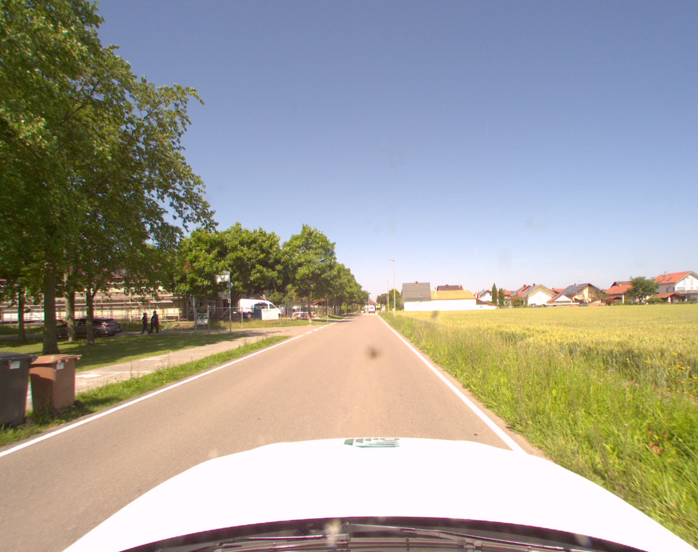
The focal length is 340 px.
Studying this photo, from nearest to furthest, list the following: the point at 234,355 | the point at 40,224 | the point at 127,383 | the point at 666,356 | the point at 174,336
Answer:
1. the point at 666,356
2. the point at 127,383
3. the point at 234,355
4. the point at 40,224
5. the point at 174,336

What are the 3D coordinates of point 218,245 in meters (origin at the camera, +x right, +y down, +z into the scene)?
(-12.04, -2.73, 33.02)

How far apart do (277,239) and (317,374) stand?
29.7 m

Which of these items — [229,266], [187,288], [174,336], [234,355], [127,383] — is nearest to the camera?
[127,383]

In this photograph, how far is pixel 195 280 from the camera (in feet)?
106

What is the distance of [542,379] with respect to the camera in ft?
15.7

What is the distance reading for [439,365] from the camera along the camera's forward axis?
28.8ft

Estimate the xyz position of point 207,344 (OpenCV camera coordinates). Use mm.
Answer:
(-6425, 3138, 15860)

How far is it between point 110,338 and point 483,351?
1012 inches

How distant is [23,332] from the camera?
3184 cm

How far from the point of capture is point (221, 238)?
110 feet

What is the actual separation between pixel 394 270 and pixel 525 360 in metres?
42.6

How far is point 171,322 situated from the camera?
3434 cm

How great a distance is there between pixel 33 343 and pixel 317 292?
23.2m

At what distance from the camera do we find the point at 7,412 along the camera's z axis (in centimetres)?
444

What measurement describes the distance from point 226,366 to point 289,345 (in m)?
4.90

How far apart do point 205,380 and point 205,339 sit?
13.5m

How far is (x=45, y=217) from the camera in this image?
11.7 meters

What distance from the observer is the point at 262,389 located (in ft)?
21.0

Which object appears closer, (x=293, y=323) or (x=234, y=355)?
(x=234, y=355)

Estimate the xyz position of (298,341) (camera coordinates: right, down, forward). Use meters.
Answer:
(-2.36, 3.08, 16.15)

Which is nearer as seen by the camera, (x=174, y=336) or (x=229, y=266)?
(x=174, y=336)

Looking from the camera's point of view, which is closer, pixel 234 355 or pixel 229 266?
pixel 234 355
